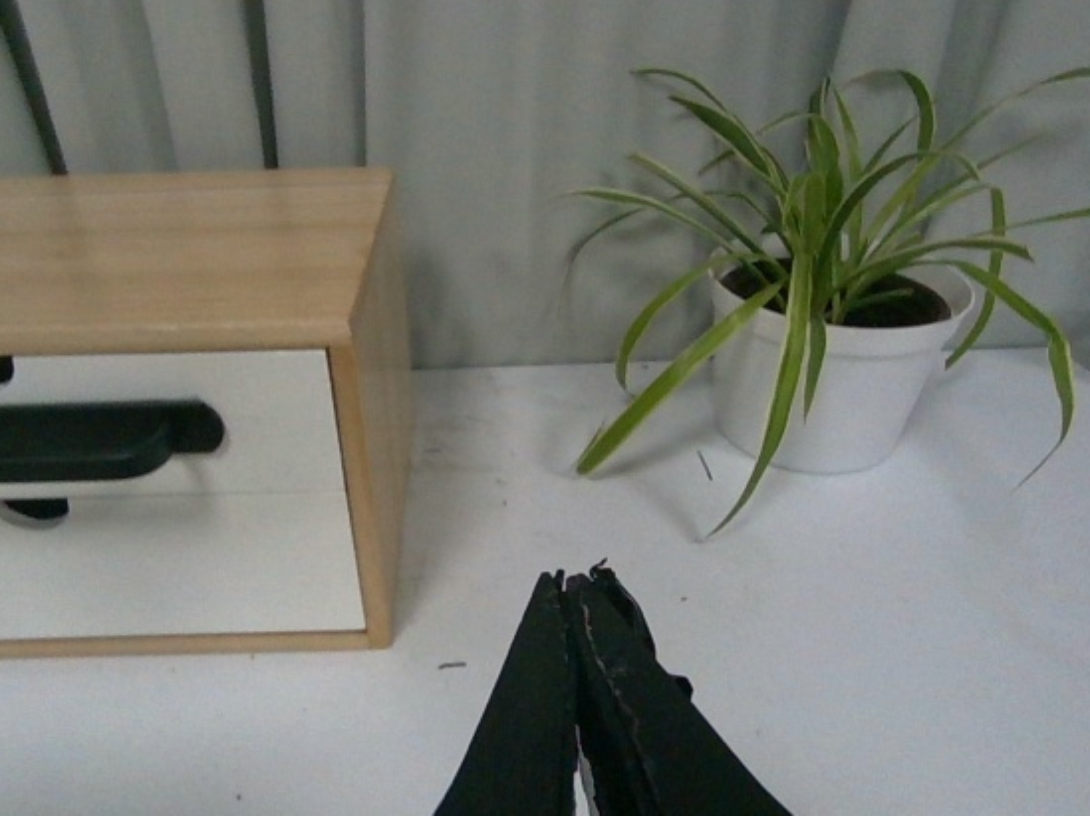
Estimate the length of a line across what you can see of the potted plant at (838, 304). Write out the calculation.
Actual size: about 27.6 cm
Opposite edges: (838, 86), (838, 469)
Size in pixels = 469 - 86 = 383 px
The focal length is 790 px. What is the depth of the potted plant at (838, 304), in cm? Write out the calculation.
Distance = focal length * actual size / size in pixels = 790 * 27.6 / 383 = 56.9 cm
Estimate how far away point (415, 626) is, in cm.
46.4
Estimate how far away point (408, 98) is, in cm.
57.8
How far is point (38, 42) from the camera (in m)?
0.54
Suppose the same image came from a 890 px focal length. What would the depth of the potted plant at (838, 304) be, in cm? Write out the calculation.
Distance = focal length * actual size / size in pixels = 890 * 27.6 / 383 = 64.1 cm
